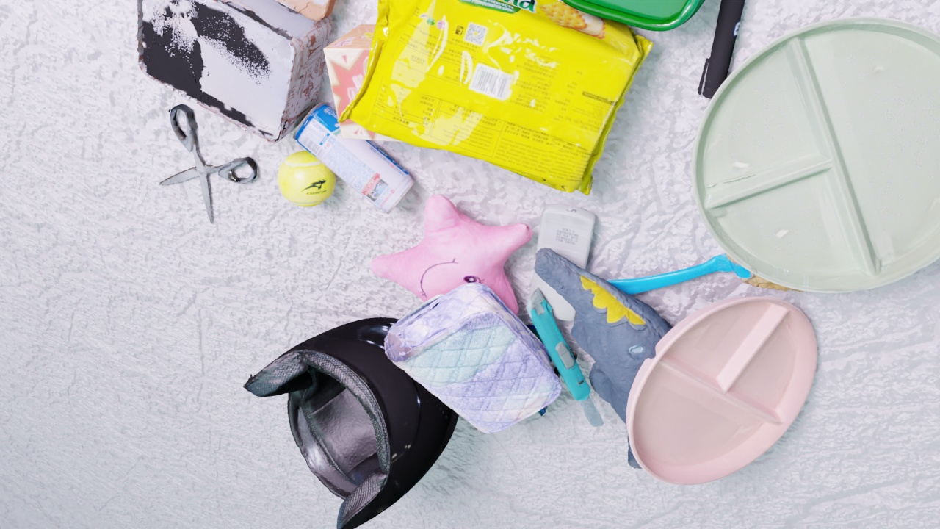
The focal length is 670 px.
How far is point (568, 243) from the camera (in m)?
0.748
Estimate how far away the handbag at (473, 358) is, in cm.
77.8
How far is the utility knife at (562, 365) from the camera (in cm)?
79.3
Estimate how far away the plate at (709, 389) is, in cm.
70.6
